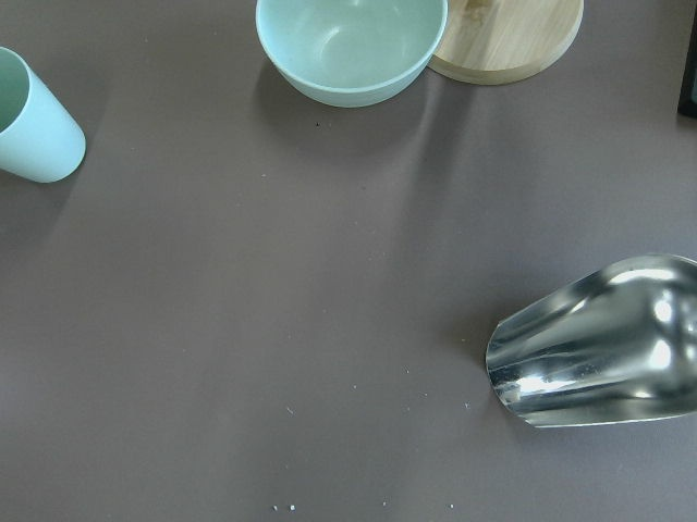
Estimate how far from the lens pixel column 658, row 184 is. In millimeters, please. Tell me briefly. Roughly 364 mm.
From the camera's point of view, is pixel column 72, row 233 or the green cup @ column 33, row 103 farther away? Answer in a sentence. That's pixel column 72, row 233.
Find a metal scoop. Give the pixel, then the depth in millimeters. column 599, row 343, 315 mm
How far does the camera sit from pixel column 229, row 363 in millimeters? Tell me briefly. About 353 mm from the camera.
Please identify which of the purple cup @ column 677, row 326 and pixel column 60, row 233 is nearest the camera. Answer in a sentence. I don't see any purple cup in this image.
